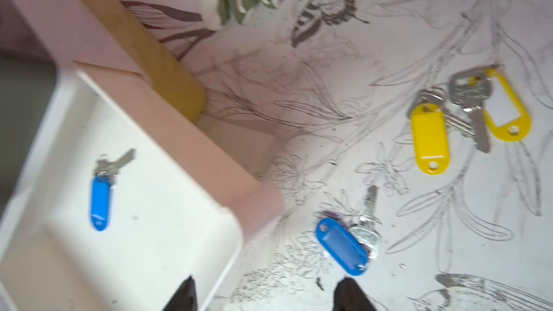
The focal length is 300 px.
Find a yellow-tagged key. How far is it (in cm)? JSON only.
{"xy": [426, 117], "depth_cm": 22.0}
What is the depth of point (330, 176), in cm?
25.7
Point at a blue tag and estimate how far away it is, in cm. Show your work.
Position in the image: (101, 189)
Opposite edges: (98, 230), (102, 175)
Apparent size = √((102 - 98)² + (230 - 175)²) = 55 px
True size ≈ 4.8 cm
Depth = focal length · true size / apparent size = 300 · 4.8 / 55 = 26.2 cm
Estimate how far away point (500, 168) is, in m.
0.204
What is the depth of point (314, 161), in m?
0.263
